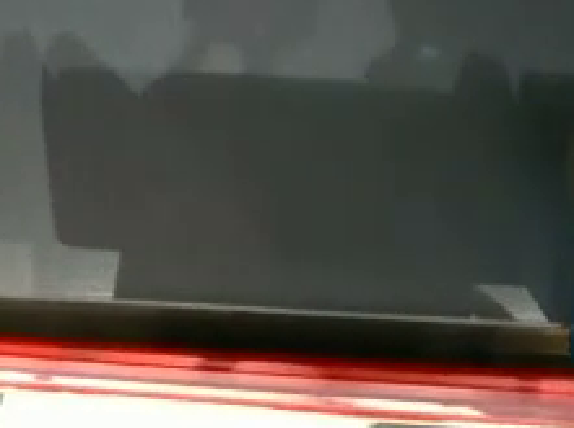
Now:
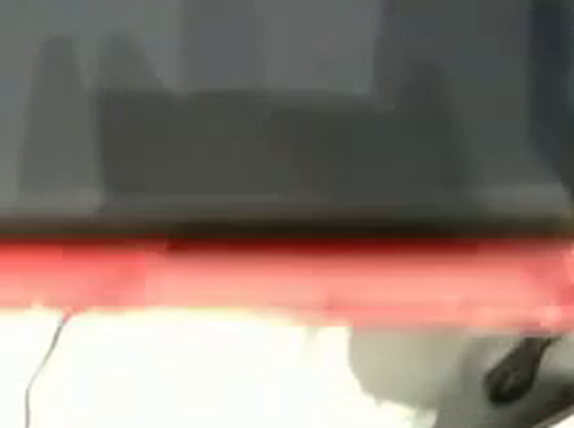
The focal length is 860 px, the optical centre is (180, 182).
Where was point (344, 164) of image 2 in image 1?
[322, 263]
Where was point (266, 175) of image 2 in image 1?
[232, 270]
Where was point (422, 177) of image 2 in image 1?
[411, 282]
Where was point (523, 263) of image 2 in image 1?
[521, 383]
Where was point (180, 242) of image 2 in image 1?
[133, 338]
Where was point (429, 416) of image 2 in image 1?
hidden
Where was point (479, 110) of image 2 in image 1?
[481, 211]
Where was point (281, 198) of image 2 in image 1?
[249, 297]
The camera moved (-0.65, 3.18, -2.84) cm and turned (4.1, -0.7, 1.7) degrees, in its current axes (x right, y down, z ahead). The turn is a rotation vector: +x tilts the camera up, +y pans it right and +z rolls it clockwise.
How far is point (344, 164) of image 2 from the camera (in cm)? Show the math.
Same point in image 1: (322, 263)
Lens distortion: small
Without the rotation = (322, 263) rotated by (-4.1, 0.7, -1.7) degrees = (337, 321)
Shift in y = 321 - 164 = 157 px
Pixels from centre = 321 - 182 = 139 px
Depth = (focal length * move down - pixels from centre * move ahead) / shift = (860 * 3.18 - 139 * (-2.84)) / 157 = (2734.8 - (-394.76)) / 157 = 3129.56 / 157 = 19.9 cm
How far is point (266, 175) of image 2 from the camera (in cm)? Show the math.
Same point in image 1: (232, 270)
Lens distortion: small
Without the rotation = (232, 270) rotated by (-4.1, 0.7, -1.7) degrees = (247, 331)
Shift in y = 331 - 175 = 156 px
Pixels from centre = 331 - 182 = 149 px
Depth = (focal length * move down - pixels from centre * move ahead) / shift = (860 * 3.18 - 149 * (-2.84)) / 156 = (2734.8 - (-423.16)) / 156 = 3157.96 / 156 = 20.2 cm
